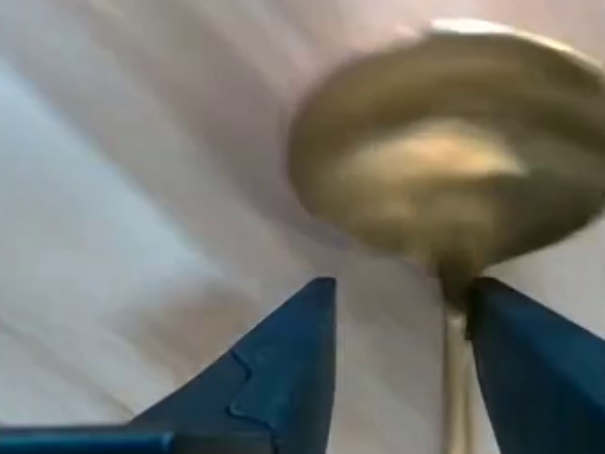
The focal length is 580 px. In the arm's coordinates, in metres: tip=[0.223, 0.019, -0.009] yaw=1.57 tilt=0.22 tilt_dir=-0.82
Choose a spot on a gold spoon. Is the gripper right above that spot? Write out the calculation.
Gold spoon: at (461, 136)
Spot straight below the gripper: (413, 284)
Gap right in the picture ≈ 0.007 m
Gap up in the picture ≈ 0.032 m
Picture right, in the arm's axes = (cos(yaw), sin(yaw)) = (cos(1.57), sin(1.57)) = (0.001, 1.000)
Picture up, in the arm's axes = (-sin(yaw), cos(yaw)) = (-1.000, 0.001)
Move = gap right * picture right + gap up * picture up = 0.007 * (0.001, 1.000) + 0.032 * (-1.000, 0.001) = (-0.032, 0.007) m
Target = tip + move = (0.223, 0.019) + (-0.032, 0.007) = (0.191, 0.026) m
Length of the move = sqrt((-0.032)^2 + 0.007^2) = 0.033 m
Lined up (within 0.02 m)? 0.033 >= 0.02, so no
